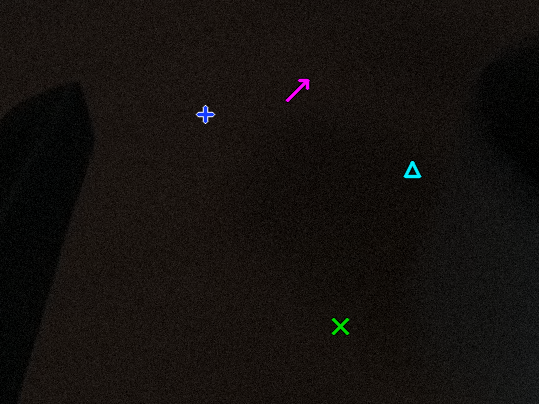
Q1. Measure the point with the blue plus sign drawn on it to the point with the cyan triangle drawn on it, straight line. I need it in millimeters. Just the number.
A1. 185

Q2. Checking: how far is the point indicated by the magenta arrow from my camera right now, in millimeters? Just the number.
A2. 706

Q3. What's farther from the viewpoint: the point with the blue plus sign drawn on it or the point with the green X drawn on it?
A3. point with the blue plus sign drawn on it

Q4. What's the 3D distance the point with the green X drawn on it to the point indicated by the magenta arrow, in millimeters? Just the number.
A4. 253

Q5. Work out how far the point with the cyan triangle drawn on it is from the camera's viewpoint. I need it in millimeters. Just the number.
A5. 639

